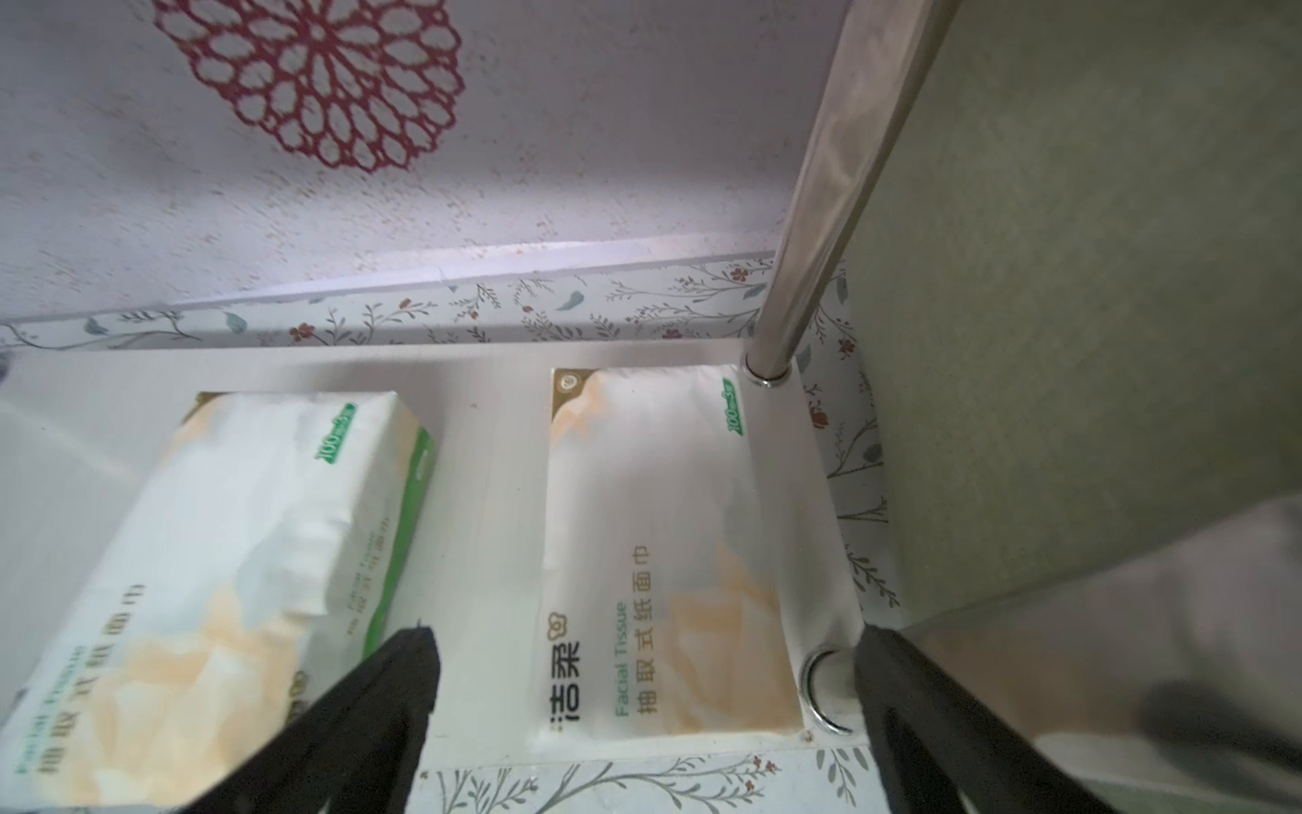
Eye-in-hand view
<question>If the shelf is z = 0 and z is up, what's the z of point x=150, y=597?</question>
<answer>62 millimeters</answer>
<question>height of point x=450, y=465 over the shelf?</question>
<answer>0 millimeters</answer>
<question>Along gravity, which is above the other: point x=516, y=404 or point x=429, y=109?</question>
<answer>point x=429, y=109</answer>
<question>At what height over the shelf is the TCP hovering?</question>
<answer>116 millimeters</answer>
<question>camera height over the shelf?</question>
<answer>223 millimeters</answer>
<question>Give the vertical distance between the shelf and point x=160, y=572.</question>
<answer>62 millimeters</answer>
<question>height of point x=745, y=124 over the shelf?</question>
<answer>25 millimeters</answer>
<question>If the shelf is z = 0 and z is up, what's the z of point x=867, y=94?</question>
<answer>151 millimeters</answer>
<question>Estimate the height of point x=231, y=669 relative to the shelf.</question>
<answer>61 millimeters</answer>
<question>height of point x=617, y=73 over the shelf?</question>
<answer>64 millimeters</answer>
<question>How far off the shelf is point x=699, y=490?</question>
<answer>58 millimeters</answer>
